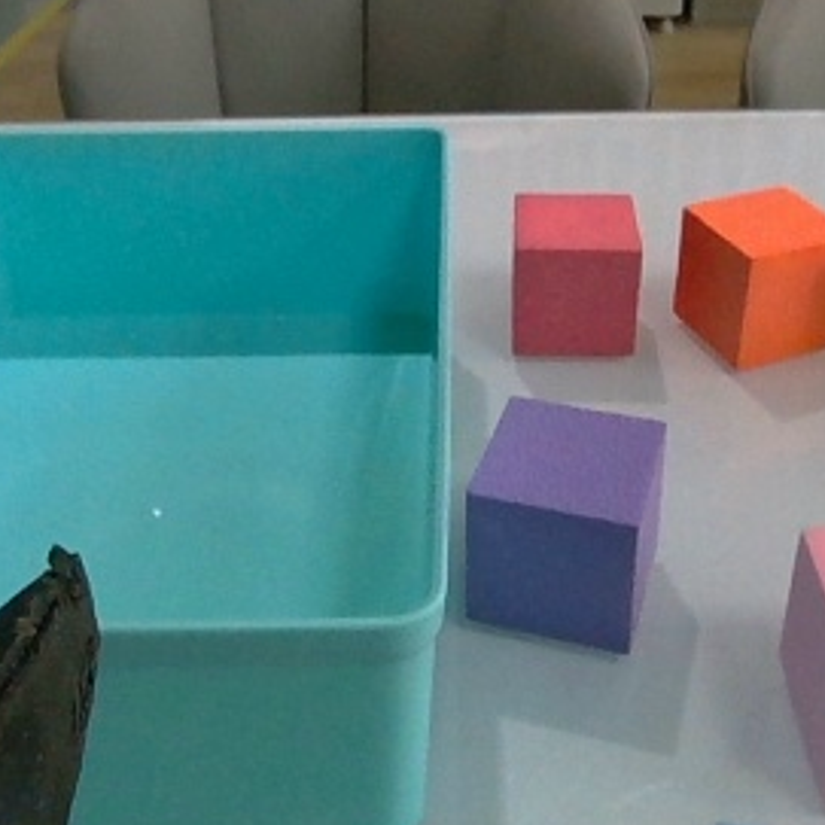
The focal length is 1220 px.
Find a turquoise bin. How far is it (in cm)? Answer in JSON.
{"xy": [147, 351], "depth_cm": 58.6}
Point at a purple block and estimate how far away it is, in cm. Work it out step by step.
Pixel: (564, 491)
Endpoints: (539, 633), (583, 409)
Apparent size = sqrt((583 - 539)^2 + (633 - 409)^2) = 228 px
Real size ≈ 8.0 cm
Depth = focal length * real size / apparent size = 1220 * 8.0 / 228 = 42.8 cm
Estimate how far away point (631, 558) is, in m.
0.396
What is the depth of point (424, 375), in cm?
56.7
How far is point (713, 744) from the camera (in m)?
0.392
